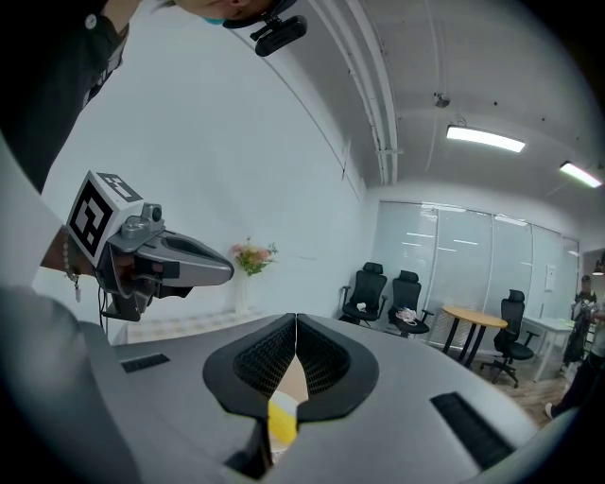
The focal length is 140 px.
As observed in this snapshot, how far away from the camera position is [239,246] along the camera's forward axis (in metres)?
0.624

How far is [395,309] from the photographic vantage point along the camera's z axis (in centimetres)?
175.6

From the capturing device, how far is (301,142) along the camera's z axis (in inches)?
34.04

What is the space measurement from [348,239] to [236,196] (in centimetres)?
166.1

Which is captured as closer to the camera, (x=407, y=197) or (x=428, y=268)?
(x=428, y=268)

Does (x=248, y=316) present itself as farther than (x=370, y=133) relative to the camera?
No

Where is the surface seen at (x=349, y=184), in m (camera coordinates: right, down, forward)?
(0.617, -0.746, 1.722)

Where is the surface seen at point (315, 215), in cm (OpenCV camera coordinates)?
(11.0, -22.1, 114.0)

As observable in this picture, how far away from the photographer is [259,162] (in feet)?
2.116

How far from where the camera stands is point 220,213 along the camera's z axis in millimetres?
539

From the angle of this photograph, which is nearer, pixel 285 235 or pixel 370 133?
pixel 285 235

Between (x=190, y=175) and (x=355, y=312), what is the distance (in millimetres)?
2225

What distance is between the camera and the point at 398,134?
1.871m

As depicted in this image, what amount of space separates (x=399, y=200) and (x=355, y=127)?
4.747 ft

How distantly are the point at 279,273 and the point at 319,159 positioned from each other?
949 mm

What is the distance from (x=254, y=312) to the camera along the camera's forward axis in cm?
66.1

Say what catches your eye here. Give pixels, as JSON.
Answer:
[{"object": "corn cob", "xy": [281, 422]}]

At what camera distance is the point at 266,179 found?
699 mm
